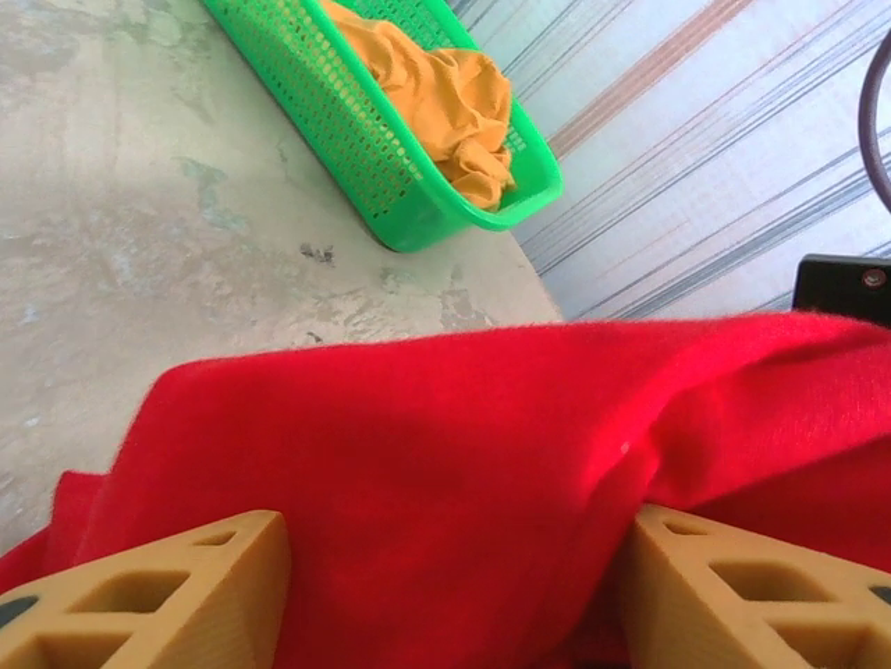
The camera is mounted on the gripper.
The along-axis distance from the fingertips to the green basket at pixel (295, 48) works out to 38.9 centimetres.
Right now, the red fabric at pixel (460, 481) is 1.5 centimetres from the gripper tips.
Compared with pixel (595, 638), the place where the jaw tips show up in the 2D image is higher.
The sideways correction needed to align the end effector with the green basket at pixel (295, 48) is 11.3 centimetres left.
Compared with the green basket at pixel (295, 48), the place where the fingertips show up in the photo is lower.
